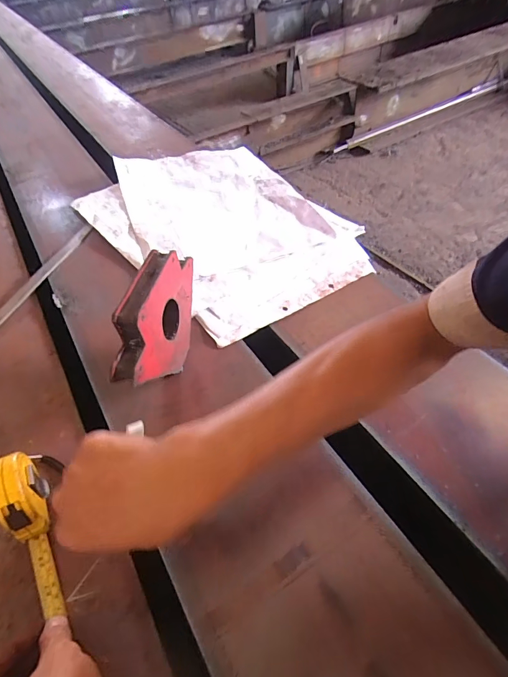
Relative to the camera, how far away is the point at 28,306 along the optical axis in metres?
0.559

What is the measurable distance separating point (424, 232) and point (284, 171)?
1135 millimetres

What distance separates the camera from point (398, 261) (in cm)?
200.3

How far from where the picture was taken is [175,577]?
0.311 meters

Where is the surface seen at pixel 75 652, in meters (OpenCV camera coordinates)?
(-0.119, 0.209, 0.253)

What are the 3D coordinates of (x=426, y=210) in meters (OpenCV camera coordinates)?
(1.019, -0.754, 2.244)

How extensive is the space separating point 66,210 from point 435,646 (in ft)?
2.593

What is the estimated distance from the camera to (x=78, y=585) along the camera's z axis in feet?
1.073

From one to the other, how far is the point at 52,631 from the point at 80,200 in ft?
2.165

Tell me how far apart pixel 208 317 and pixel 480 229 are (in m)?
1.940

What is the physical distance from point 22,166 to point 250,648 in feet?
3.309

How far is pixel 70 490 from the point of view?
25.2cm

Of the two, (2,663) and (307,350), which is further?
(307,350)

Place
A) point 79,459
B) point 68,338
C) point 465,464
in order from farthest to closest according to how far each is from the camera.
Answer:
point 68,338
point 465,464
point 79,459

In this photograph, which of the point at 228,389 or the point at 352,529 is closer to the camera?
the point at 352,529

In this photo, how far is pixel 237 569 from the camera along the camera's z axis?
31.2 centimetres

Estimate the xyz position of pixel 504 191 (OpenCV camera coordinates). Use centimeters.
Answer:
(140.4, -82.1, 212.8)

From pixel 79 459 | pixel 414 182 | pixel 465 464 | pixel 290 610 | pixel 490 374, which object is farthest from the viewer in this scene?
pixel 414 182

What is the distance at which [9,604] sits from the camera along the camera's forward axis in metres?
0.320

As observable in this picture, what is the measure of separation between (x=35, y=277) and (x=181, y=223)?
0.240 meters

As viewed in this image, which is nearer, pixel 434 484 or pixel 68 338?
pixel 434 484

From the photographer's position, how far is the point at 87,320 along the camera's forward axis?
0.528 metres

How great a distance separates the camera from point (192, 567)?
31.2cm
